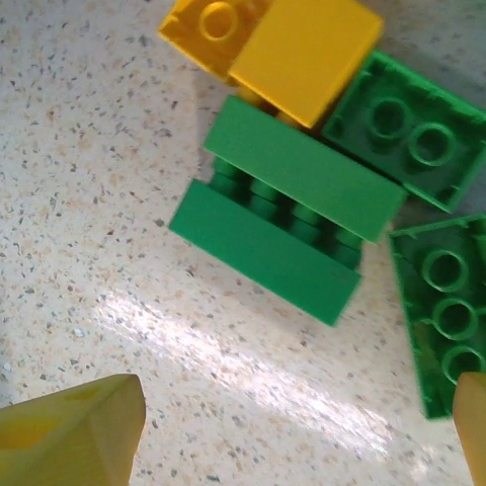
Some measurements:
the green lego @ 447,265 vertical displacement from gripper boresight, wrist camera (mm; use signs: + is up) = 9
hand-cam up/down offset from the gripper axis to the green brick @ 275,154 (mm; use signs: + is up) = 43
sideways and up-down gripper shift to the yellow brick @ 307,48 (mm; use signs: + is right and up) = [3, 73]
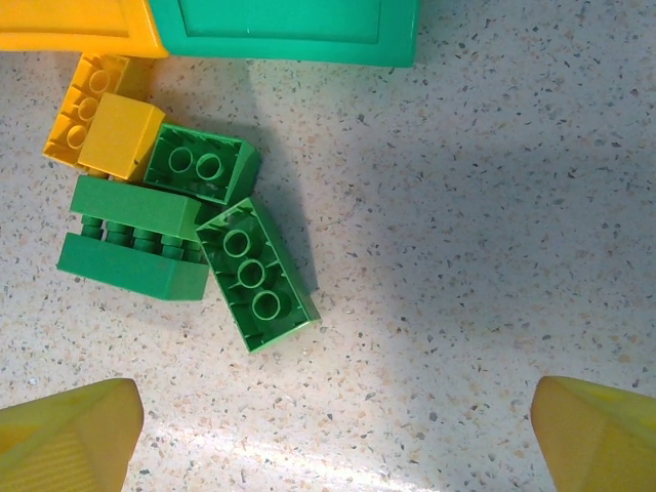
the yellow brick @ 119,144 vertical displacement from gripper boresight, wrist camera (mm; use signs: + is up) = 33
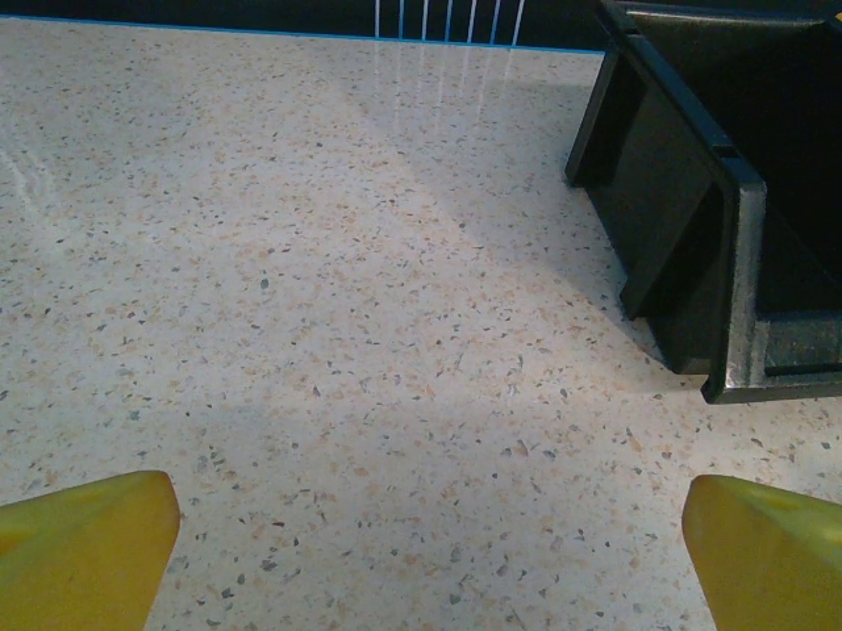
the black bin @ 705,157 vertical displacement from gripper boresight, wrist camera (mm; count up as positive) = 44
